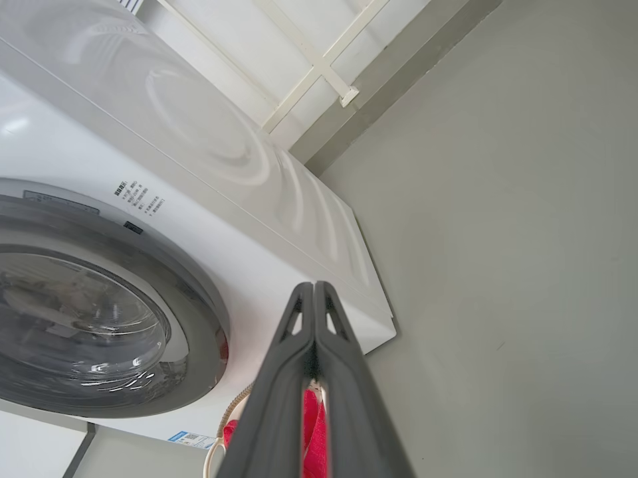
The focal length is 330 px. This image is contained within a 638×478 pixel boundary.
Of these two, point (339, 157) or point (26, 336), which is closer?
point (26, 336)

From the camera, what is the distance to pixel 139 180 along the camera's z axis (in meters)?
0.36

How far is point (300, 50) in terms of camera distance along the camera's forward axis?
1.19 m

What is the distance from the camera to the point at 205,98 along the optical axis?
0.64m

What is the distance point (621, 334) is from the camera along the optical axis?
14.80 inches

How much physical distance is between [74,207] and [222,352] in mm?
281

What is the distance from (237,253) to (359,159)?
830 millimetres

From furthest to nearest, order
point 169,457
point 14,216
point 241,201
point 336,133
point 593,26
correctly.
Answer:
point 336,133
point 169,457
point 593,26
point 241,201
point 14,216

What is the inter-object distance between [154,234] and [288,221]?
0.22m

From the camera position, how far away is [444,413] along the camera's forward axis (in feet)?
1.54

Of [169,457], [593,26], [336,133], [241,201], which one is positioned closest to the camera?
[241,201]

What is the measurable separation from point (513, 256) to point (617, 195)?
157mm

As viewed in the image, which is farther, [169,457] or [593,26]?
[169,457]

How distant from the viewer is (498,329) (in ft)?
1.60

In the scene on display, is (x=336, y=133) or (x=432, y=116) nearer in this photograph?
(x=432, y=116)

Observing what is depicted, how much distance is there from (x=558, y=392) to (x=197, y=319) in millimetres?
470

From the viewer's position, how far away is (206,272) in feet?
1.45

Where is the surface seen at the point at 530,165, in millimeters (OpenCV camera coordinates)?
(389, -134, 623)

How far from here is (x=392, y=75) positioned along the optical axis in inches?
44.82

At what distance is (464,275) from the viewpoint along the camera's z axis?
0.59m

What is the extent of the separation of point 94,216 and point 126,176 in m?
0.06

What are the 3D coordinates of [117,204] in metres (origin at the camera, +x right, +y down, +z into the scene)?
(-0.237, -0.041, 0.377)

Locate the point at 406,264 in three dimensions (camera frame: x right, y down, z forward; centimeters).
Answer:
(18.8, 5.6, 71.0)
